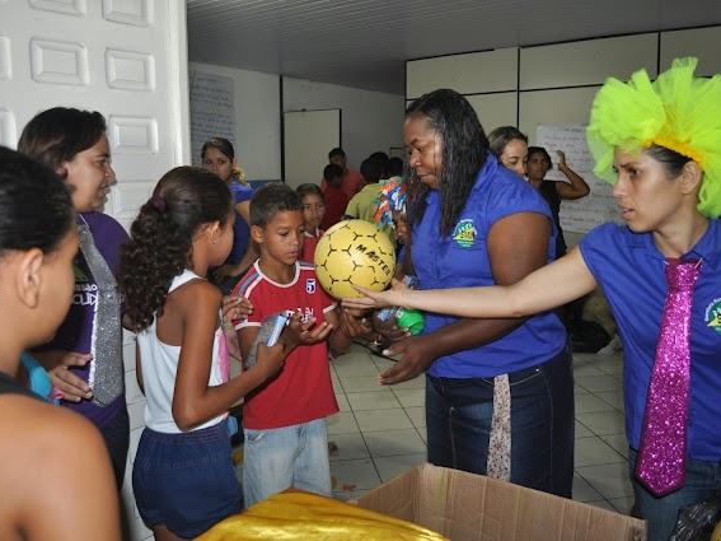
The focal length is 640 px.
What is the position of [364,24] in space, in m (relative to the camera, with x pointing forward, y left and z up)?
(6.70, -0.04, 2.55)

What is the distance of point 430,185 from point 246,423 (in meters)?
1.03

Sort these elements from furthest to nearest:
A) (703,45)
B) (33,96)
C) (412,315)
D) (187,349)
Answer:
(703,45), (33,96), (412,315), (187,349)

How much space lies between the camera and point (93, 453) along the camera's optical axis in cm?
84

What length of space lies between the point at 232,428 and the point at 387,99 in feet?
37.2

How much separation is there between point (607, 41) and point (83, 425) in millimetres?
7782

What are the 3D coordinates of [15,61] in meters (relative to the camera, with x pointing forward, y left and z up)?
(2.39, 1.29, 0.78)

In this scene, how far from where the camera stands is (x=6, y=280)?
34.1 inches

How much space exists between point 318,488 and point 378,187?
4.01 metres

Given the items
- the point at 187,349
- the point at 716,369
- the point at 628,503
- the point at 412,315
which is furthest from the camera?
the point at 628,503

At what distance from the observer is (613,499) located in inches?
133

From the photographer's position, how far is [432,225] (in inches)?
77.4

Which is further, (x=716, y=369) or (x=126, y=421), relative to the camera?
(x=126, y=421)

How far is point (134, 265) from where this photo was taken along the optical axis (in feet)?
6.08

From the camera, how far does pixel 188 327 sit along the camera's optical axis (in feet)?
5.73

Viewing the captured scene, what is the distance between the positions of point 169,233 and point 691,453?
147cm

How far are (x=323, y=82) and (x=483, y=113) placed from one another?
12.1ft

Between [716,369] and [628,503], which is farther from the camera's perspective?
[628,503]

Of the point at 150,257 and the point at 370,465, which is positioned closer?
the point at 150,257

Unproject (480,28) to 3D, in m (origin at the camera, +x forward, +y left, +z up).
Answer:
(6.96, -1.29, 2.60)

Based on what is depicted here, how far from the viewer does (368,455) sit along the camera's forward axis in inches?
156

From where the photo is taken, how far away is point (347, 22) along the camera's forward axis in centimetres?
655

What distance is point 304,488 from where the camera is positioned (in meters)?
2.26
